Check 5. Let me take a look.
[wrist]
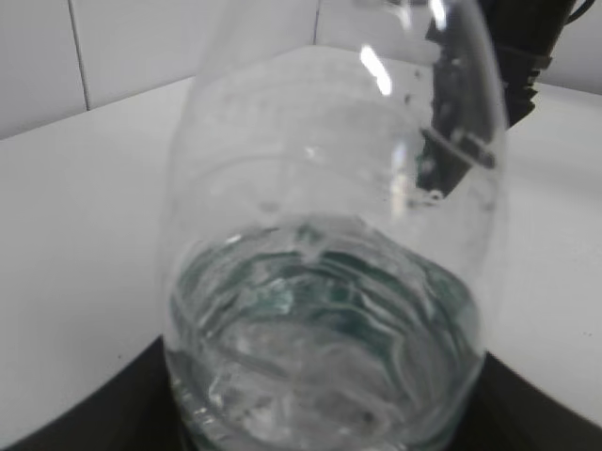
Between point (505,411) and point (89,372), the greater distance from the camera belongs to point (89,372).
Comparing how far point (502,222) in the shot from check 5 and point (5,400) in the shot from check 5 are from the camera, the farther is point (502,222) in the shot from check 5.
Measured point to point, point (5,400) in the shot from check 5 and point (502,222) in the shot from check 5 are 0.279 m apart.
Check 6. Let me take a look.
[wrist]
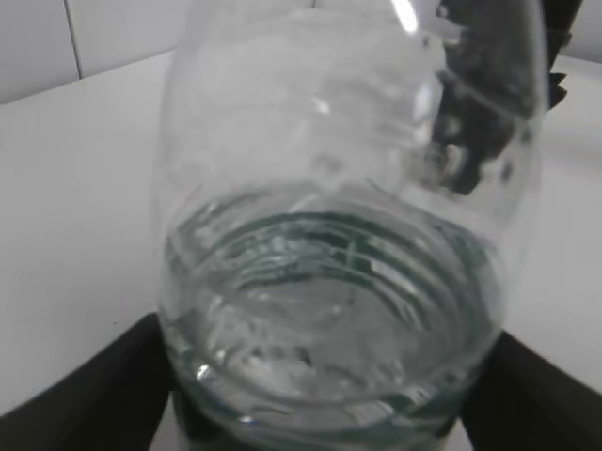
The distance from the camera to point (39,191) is 0.256 m.
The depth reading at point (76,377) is 0.087 m.
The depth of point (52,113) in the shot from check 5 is 0.376 m.
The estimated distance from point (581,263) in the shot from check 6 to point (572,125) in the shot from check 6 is 0.193 m.
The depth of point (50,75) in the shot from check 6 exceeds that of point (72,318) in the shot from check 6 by 0.180 m.
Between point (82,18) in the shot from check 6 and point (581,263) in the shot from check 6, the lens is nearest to point (581,263) in the shot from check 6.
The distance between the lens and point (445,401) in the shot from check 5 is 0.099 m.
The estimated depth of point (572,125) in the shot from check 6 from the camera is 0.386 m.
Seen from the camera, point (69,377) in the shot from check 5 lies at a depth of 0.180 m.
